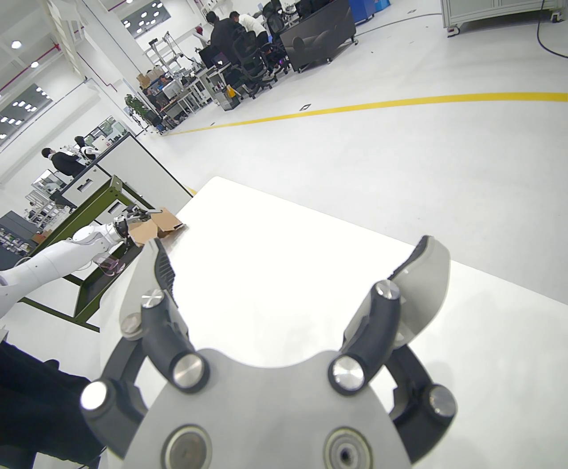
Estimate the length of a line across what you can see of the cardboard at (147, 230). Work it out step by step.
Real size: about 14.7 cm
Endpoints: (132, 239), (174, 215)
Apparent size = sqrt((174 - 132)^2 + (239 - 215)^2) = 48 px
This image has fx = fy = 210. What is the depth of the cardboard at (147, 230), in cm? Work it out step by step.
Depth = focal length * real size / apparent size = 210 * 14.7 / 48 = 64.3 cm
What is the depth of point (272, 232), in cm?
46.2
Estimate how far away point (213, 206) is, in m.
0.659
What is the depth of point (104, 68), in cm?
480.8
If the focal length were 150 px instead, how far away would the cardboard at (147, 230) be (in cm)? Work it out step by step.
Depth = focal length * real size / apparent size = 150 * 14.7 / 48 = 45.9 cm
